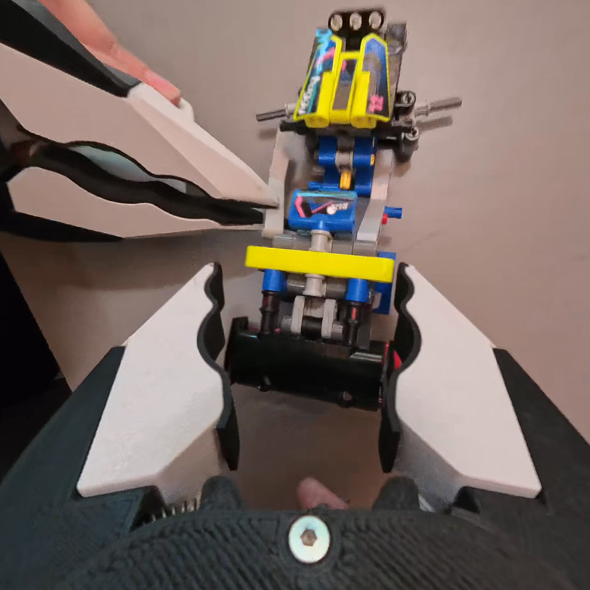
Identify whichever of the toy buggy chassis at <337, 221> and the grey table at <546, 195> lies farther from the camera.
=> The grey table
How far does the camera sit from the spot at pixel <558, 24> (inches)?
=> About 6.6 in
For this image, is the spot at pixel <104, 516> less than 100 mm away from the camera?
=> Yes
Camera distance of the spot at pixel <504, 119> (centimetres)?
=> About 17.4 cm
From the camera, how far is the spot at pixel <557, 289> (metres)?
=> About 0.174 m
